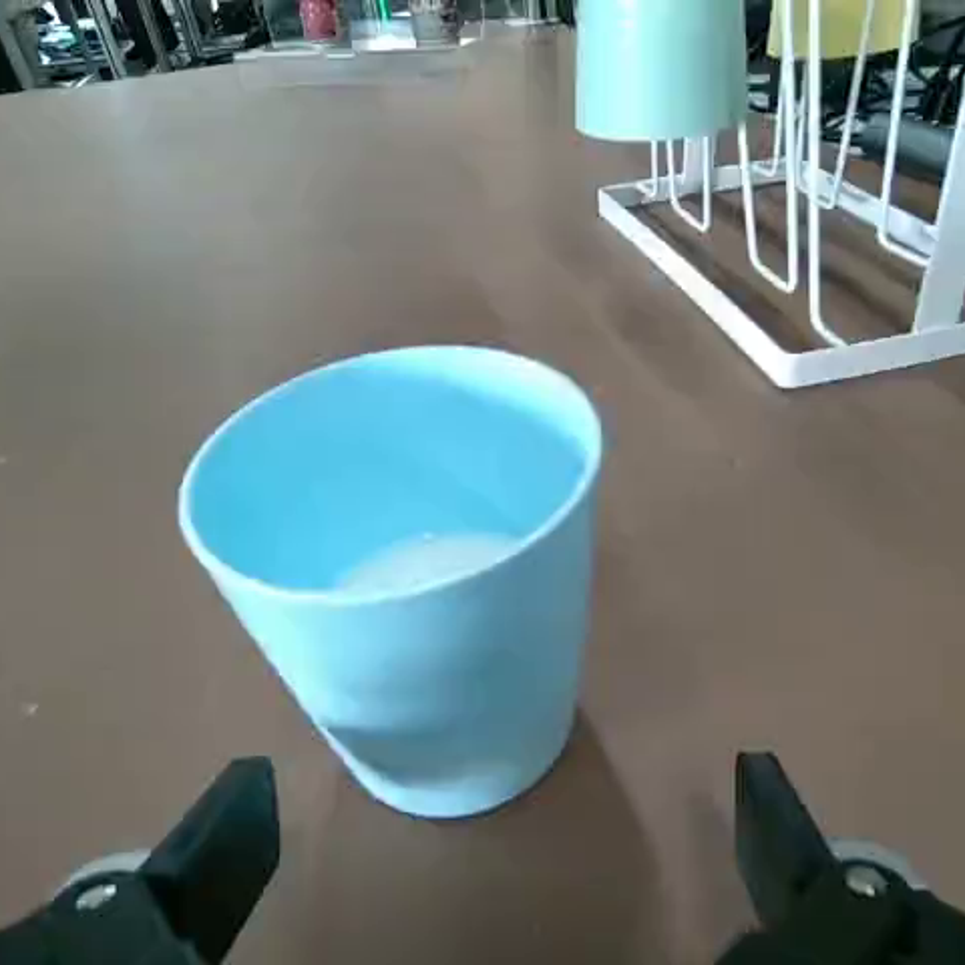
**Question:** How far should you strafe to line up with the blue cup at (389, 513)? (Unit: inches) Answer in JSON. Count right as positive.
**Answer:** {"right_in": -1.2}

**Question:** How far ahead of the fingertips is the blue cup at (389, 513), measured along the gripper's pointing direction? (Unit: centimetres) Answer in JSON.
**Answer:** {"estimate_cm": 2.8}

